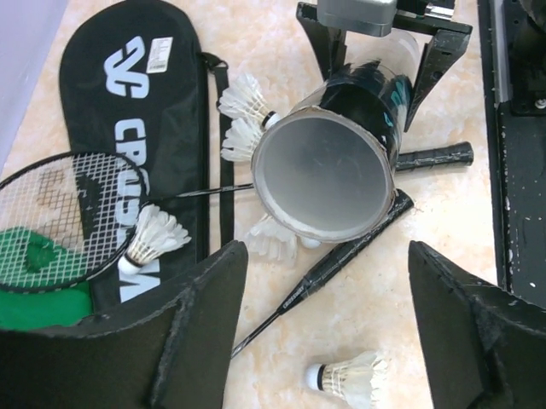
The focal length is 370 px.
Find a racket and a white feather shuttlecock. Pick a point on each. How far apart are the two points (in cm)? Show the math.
Racket: at (43, 242), depth ≈ 46.6 cm
White feather shuttlecock: at (244, 134), depth ≈ 46.7 cm
Offset across the image ≈ 29.3 cm
Depth offset = 46.7 − 46.6 = 0.1 cm
Straight-line distance = √(offset across the image² + depth offset²) = √(29.3² + 0.1²) = 29.3 cm
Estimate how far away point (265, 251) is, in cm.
46.0
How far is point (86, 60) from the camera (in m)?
0.578
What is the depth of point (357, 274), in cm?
44.2
